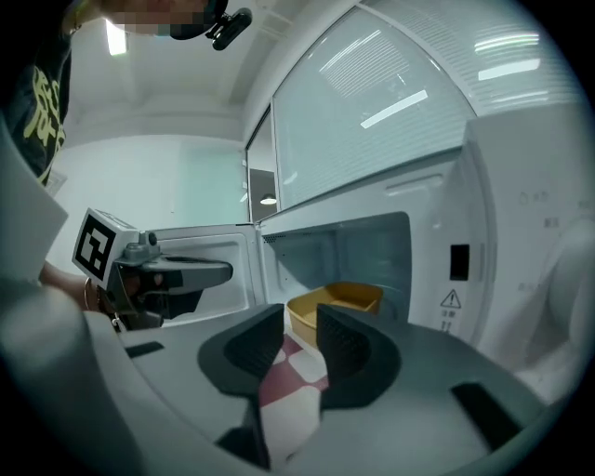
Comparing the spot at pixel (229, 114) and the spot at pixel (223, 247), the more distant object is the spot at pixel (229, 114).
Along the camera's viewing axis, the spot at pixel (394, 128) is 355mm out.
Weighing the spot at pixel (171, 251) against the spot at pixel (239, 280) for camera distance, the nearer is the spot at pixel (171, 251).
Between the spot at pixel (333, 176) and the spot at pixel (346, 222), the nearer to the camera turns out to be the spot at pixel (346, 222).
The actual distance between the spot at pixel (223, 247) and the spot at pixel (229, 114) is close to 2613mm.
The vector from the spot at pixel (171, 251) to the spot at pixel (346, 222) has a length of 311mm.
